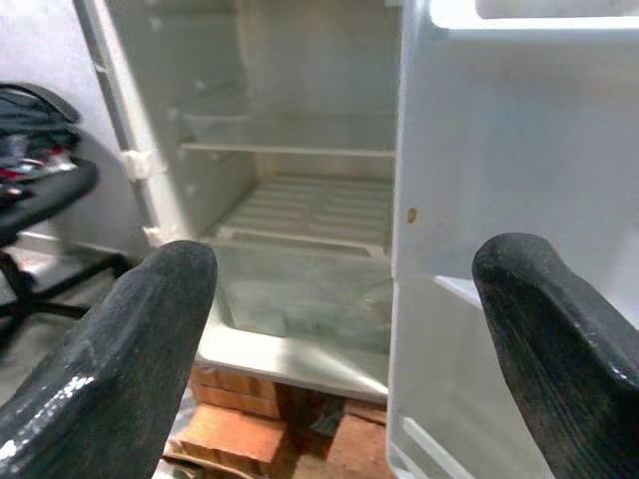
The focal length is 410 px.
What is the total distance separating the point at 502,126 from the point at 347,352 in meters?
0.56

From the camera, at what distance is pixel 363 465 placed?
0.66 m

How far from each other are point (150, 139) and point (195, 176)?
105 mm

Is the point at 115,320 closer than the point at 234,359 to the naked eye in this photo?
Yes

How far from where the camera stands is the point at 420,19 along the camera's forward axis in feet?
0.91

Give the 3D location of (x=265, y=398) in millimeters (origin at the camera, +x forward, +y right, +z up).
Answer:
(851, -117, -350)

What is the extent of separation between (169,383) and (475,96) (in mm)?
291

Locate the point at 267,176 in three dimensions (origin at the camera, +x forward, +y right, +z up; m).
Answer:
(0.883, -0.116, 0.126)

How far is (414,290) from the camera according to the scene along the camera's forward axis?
1.319 ft

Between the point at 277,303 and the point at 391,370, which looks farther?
the point at 277,303

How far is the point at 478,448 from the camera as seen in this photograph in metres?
0.47

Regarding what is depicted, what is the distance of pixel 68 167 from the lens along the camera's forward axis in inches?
40.71

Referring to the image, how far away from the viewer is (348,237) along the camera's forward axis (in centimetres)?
65.9

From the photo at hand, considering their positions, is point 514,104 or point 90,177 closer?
point 514,104

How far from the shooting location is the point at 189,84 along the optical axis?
613 millimetres

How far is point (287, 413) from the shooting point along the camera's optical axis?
850mm

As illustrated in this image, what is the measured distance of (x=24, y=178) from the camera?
0.97 metres

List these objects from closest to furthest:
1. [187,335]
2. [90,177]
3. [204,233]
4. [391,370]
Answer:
1. [187,335]
2. [391,370]
3. [204,233]
4. [90,177]

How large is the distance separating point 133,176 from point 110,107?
0.325 feet

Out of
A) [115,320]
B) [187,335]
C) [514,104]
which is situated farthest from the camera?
[514,104]

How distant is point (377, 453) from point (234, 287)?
0.39 metres

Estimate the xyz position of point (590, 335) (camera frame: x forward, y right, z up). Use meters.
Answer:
(0.062, 0.042, -0.016)

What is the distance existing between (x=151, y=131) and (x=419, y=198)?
0.40 metres
